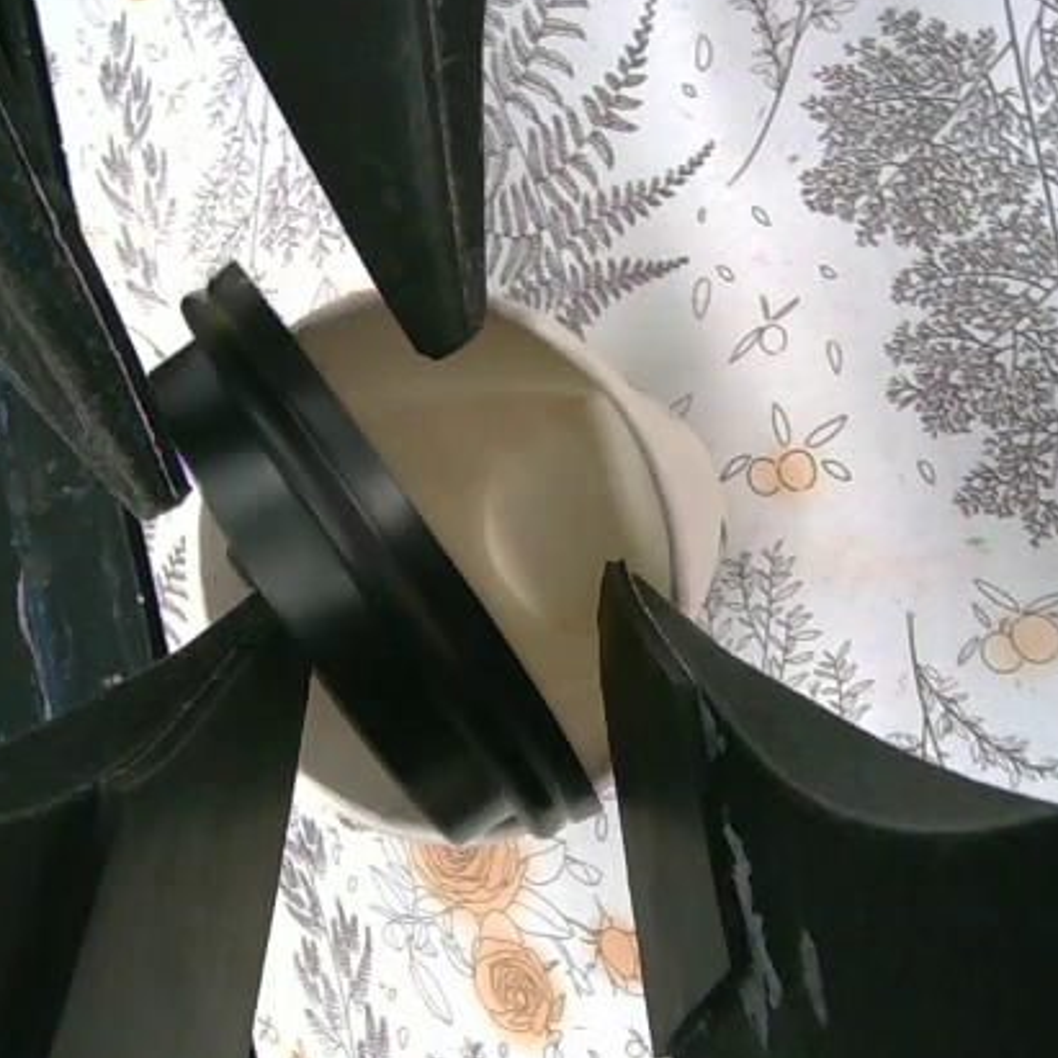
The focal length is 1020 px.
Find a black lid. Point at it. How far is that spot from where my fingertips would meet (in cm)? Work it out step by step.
Where the fingertips would meet: at (454, 594), depth ≈ 14.9 cm
Black lid: at (317, 518), depth ≈ 11.0 cm
Forward = object depth − fingertip depth = 11.0 − 14.9 = -3.9 cm
Right of the fingertips ≈ -1.5 cm
Down from the fingertips ≈ -1.3 cm
Total distance = √(forward² + right² + down²) = √((-3.9)² + (-1.5)² + (-1.3)²) = 4.4 cm
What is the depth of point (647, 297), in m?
0.257
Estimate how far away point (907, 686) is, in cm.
22.6
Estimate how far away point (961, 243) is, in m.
0.217
